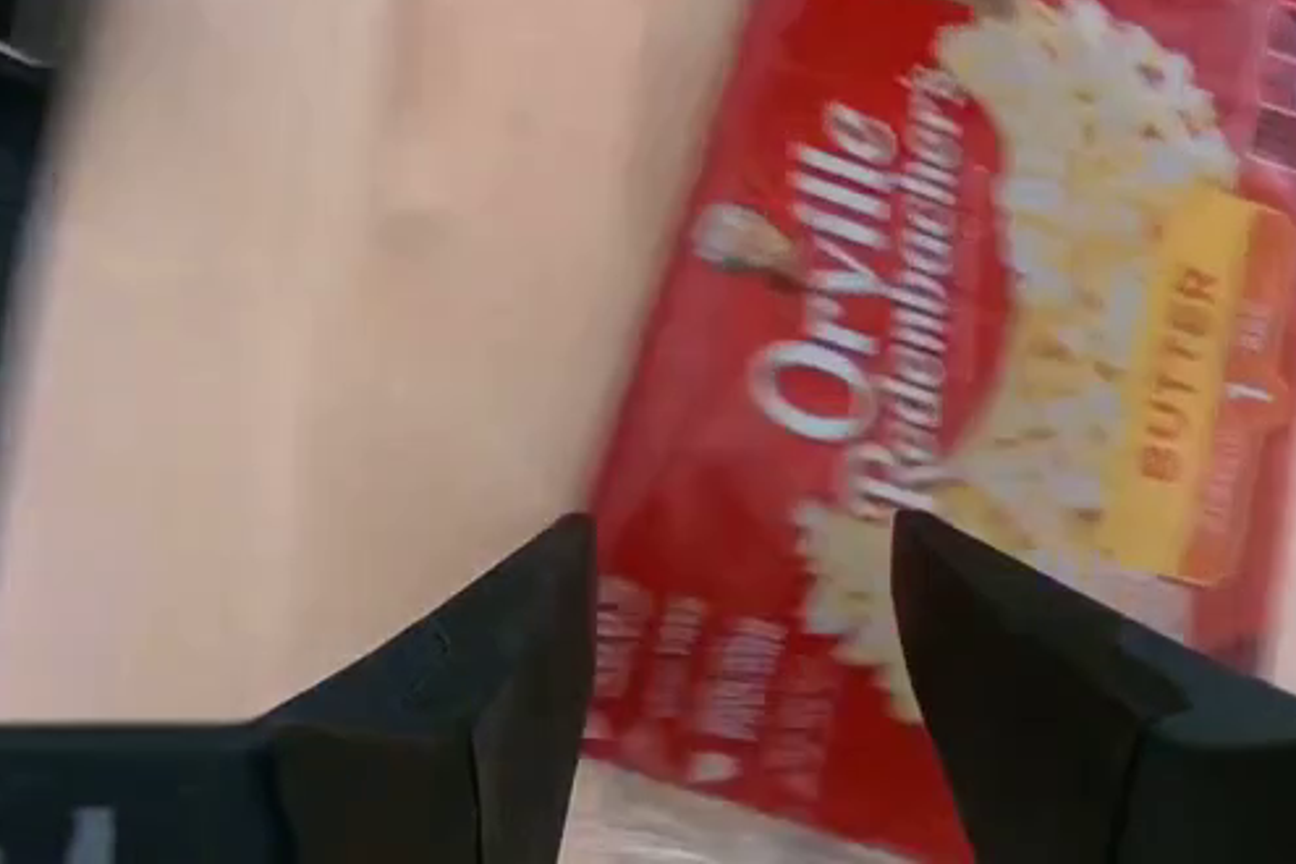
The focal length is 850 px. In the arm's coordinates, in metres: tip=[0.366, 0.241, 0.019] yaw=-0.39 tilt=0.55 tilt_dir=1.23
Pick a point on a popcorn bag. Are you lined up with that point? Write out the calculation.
Popcorn bag: pixel (985, 328)
Going straight down, the gripper lands at: (752, 545)
Error right in the image ≈ 0.036 m
Error up in the image ≈ 0.032 m
Image right, in the arm's axes = (cos(yaw), sin(yaw)) = (cos(-0.39), sin(-0.39)) = (0.925, -0.380)
Image up, in the arm's axes = (-sin(yaw), cos(yaw)) = (0.380, 0.925)
Move = error right × image right + error up × image up = 0.036 × (0.925, -0.380) + 0.032 × (0.380, 0.925) = (0.045, 0.016) m
Goal = tip + move = (0.366, 0.241) + (0.045, 0.016) = (0.411, 0.257) m
Length of the move = √(0.045² + 0.016²) = 0.048 m
Lined up (within 0.02 m)? 0.048 ≥ 0.02, so no
